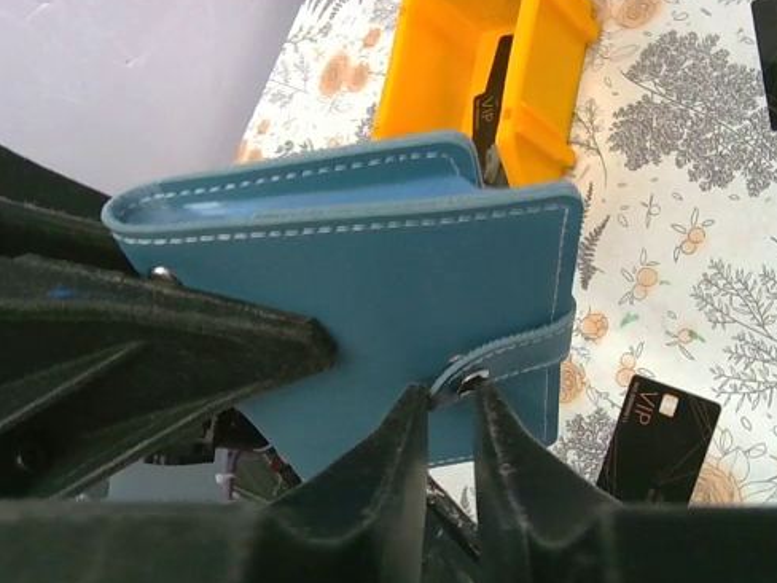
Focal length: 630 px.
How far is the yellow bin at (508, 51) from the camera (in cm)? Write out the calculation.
Actual size ≈ 12.9 cm
Endpoints: (399, 27), (579, 68)
Size in pixels = √((579 − 399)² + (68 − 27)²) = 185 px
Depth = focal length × actual size / size in pixels = 630 × 12.9 / 185 = 43.9 cm
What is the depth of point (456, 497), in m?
0.432
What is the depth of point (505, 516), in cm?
7.6
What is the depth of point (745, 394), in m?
0.326
